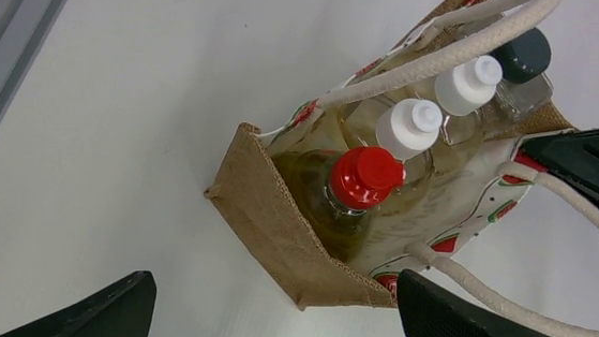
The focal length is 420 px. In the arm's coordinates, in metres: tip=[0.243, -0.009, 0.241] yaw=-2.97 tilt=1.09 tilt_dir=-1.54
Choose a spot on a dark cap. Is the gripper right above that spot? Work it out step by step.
Dark cap: at (524, 57)
Where the gripper would land: (209, 300)
Error right in the picture ~ 0.172 m
Error up in the picture ~ 0.143 m
Picture right, in the arm's axes = (cos(yaw), sin(yaw)) = (cos(-2.97), sin(-2.97)) = (-0.985, -0.171)
Picture up, in the arm's axes = (-sin(yaw), cos(yaw)) = (0.171, -0.985)
Move = error right * picture right + error up * picture up = 0.172 * (-0.985, -0.171) + 0.143 * (0.171, -0.985) = (-0.145, -0.170) m
Target = tip + move = (0.243, -0.009) + (-0.145, -0.170) = (0.098, -0.179) m
Distance to move = sqrt((-0.145)**2 + (-0.170)**2) = 0.223 m
Lined up (within 0.02 m)? 0.223 >= 0.02, so no
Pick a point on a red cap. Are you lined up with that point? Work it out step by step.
Red cap: at (364, 175)
Where the gripper would land: (209, 300)
Error right in the picture ~ 0.053 m
Error up in the picture ~ 0.053 m
Picture right, in the arm's axes = (cos(yaw), sin(yaw)) = (cos(-2.97), sin(-2.97)) = (-0.985, -0.171)
Picture up, in the arm's axes = (-sin(yaw), cos(yaw)) = (0.171, -0.985)
Move = error right * picture right + error up * picture up = 0.053 * (-0.985, -0.171) + 0.053 * (0.171, -0.985) = (-0.043, -0.061) m
Target = tip + move = (0.243, -0.009) + (-0.043, -0.061) = (0.200, -0.070) m
Distance to move = sqrt((-0.043)**2 + (-0.061)**2) = 0.075 m
Lined up (within 0.02 m)? 0.075 >= 0.02, so no
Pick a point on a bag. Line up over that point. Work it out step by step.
Bag: at (250, 194)
Where the gripper would land: (209, 300)
Error right in the picture ~ 0.016 m
Error up in the picture ~ 0.068 m
Picture right, in the arm's axes = (cos(yaw), sin(yaw)) = (cos(-2.97), sin(-2.97)) = (-0.985, -0.171)
Picture up, in the arm's axes = (-sin(yaw), cos(yaw)) = (0.171, -0.985)
Move = error right * picture right + error up * picture up = 0.016 * (-0.985, -0.171) + 0.068 * (0.171, -0.985) = (-0.004, -0.070) m
Target = tip + move = (0.243, -0.009) + (-0.004, -0.070) = (0.239, -0.079) m
Distance to move = sqrt((-0.004)**2 + (-0.070)**2) = 0.070 m
Lined up before the move (within 0.02 m)? 0.070 >= 0.02, so no
